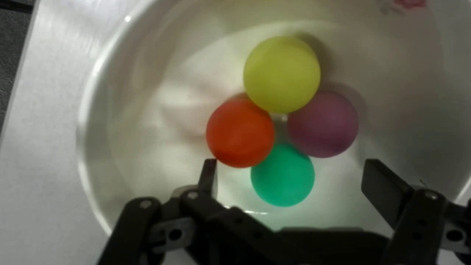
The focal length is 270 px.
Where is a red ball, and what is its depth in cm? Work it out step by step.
Position in the image: (240, 131)
Edges: (213, 112), (267, 155)
Size in the image = sqrt((267 - 213)^2 + (155 - 112)^2) = 69 px
Real size ≈ 3.8 cm
Distance = focal length * real size / size in the image = 270 * 3.8 / 69 = 14.9 cm
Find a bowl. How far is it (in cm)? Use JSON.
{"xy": [416, 70], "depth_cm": 13.4}
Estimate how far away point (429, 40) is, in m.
0.115
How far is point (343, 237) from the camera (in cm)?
9.2
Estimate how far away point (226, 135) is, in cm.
14.2
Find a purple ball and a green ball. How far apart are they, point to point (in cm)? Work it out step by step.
Purple ball: pixel (322, 124), depth ≈ 14.8 cm
Green ball: pixel (282, 176), depth ≈ 15.8 cm
Gap across the image ≈ 3.6 cm
Depth gap = 15.8 - 14.8 = 1.0 cm
Total distance = sqrt(gap across the image^2 + depth gap^2) = sqrt(3.6^2 + 1.0^2) = 3.7 cm
